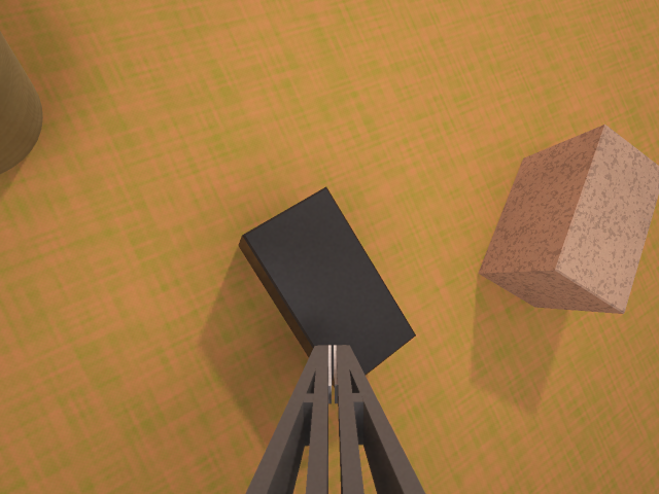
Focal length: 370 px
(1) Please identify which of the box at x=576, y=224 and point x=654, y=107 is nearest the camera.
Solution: In the depth comparison of the box at x=576, y=224 and point x=654, y=107, the closer one is the box at x=576, y=224.
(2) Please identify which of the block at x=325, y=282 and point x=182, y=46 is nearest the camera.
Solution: In the depth comparison of the block at x=325, y=282 and point x=182, y=46, the closer one is the block at x=325, y=282.
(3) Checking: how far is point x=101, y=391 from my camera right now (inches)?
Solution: The range from the camera to point x=101, y=391 is 6.6 inches.
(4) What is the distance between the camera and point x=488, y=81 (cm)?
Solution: The estimated depth of point x=488, y=81 from the camera is 24.7 centimeters.
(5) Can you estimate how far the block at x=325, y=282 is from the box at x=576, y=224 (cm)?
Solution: Measured point to point, the box at x=576, y=224 and the block at x=325, y=282 are 12.9 centimeters apart.
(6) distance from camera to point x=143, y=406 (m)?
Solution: Point x=143, y=406 has a depth from the camera of 0.172 meters.
